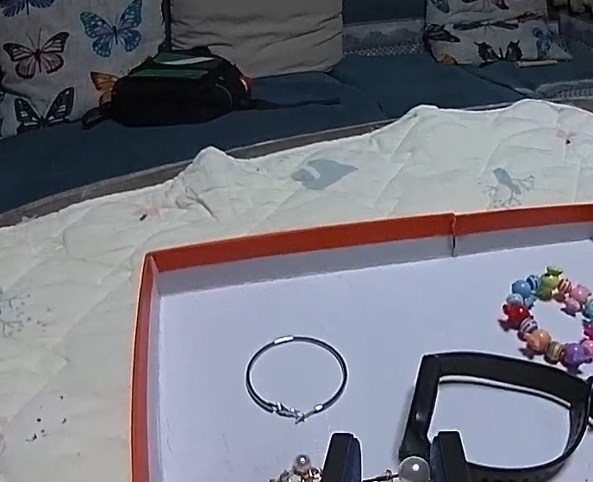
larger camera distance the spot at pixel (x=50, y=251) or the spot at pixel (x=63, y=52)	the spot at pixel (x=63, y=52)
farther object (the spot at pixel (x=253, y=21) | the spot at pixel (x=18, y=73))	the spot at pixel (x=253, y=21)
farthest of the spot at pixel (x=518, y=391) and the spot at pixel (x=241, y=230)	the spot at pixel (x=241, y=230)
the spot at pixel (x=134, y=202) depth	40 centimeters
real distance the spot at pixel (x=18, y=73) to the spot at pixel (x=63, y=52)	16 centimeters
